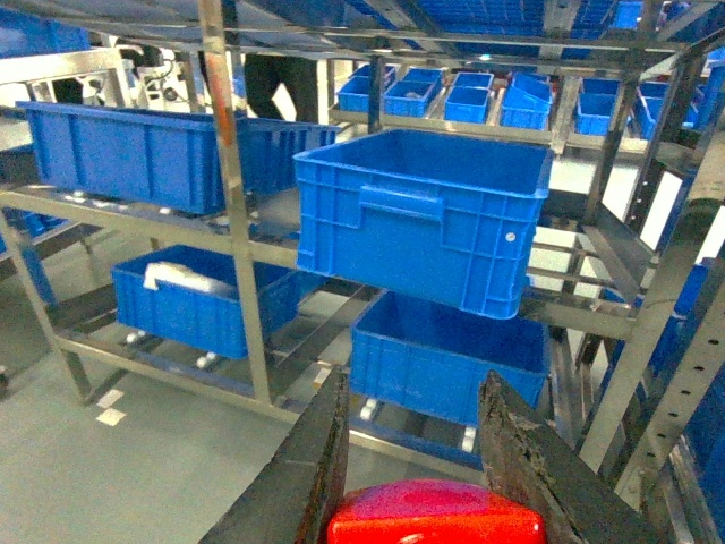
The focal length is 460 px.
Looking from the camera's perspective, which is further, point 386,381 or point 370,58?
point 370,58

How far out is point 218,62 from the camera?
67.2 cm

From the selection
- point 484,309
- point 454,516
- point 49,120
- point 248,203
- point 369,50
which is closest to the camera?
point 454,516

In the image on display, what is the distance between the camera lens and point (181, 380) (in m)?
1.086

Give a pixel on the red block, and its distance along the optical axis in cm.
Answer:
[436,516], 6.4 cm

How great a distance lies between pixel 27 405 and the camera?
1336 millimetres

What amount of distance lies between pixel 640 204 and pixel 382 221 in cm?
90.2

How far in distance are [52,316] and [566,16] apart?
1304 mm

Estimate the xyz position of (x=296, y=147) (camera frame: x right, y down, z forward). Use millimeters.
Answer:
(-184, -356, 1175)

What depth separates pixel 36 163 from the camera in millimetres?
986

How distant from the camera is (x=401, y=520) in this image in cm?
6.5

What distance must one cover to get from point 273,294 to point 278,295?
3.8 centimetres

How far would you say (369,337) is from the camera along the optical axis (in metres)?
0.988

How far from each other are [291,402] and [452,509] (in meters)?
1.009

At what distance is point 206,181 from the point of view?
87.1cm

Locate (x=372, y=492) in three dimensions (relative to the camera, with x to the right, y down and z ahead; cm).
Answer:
(0.1, 3.5, 7.7)

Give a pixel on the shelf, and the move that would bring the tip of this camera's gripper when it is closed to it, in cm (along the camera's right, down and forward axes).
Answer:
(232,170), offset (-22.7, -21.0, 63.7)

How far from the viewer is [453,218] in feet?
1.772

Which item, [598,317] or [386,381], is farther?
[386,381]
